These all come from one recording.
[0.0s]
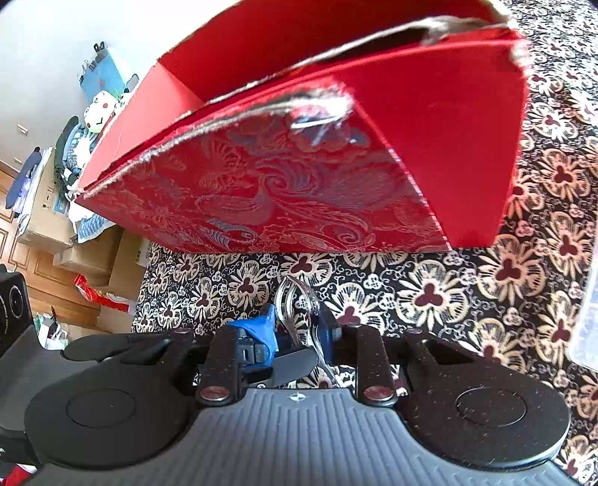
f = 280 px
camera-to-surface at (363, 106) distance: 6.8 cm
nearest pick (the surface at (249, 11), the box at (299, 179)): the box at (299, 179)
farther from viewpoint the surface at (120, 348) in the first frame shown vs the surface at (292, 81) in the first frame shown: the surface at (120, 348) in the first frame shown
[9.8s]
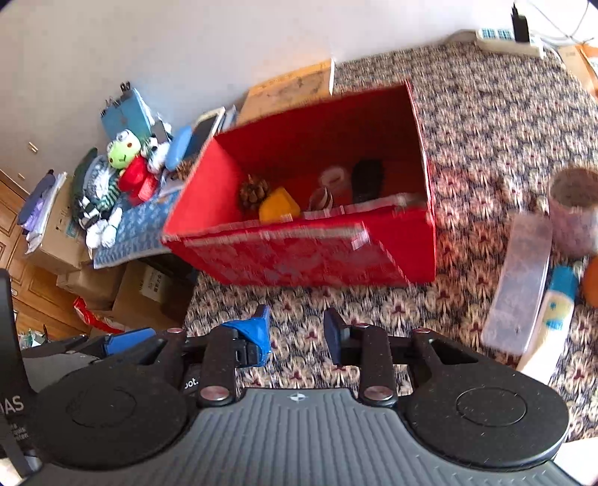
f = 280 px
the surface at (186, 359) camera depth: 7.7 cm
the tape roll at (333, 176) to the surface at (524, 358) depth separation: 21.1 cm
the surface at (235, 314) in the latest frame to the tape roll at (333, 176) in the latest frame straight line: 23.4 cm
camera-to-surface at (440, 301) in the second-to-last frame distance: 14.0 cm
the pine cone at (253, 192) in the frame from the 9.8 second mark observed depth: 40.2 cm
